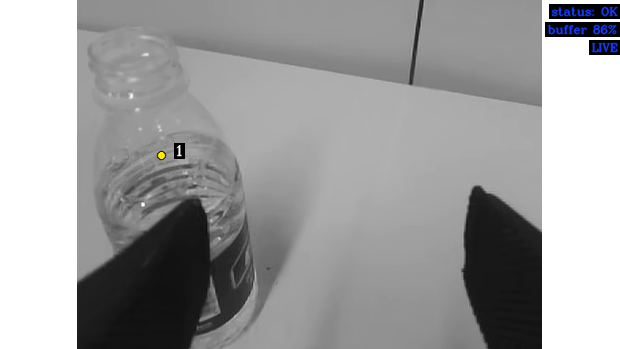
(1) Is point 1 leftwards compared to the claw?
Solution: yep
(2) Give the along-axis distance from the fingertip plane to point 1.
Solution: approx. 3.1 in
